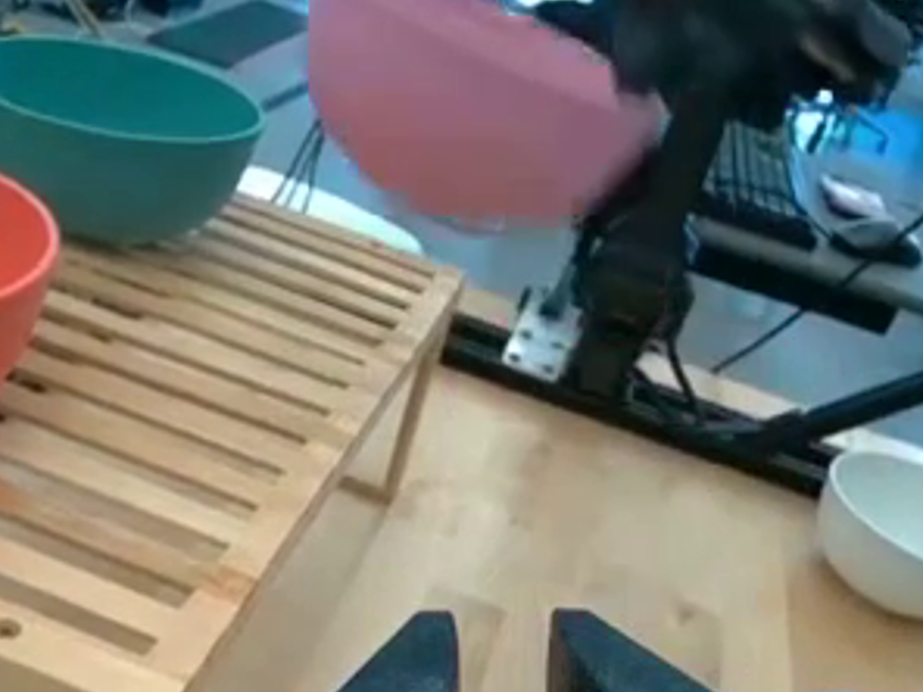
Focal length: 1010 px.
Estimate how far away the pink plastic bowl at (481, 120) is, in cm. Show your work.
Actual size ~ 13.3 cm
Edge pixels: (310, 32), (608, 181)
Size in pixels = sqrt((608 - 310)**2 + (181 - 32)**2) = 333 px
Distance = focal length * actual size / size in pixels = 1010 * 13.3 / 333 = 40.3 cm
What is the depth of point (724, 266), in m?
1.165
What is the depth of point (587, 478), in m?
0.779
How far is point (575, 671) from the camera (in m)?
0.091
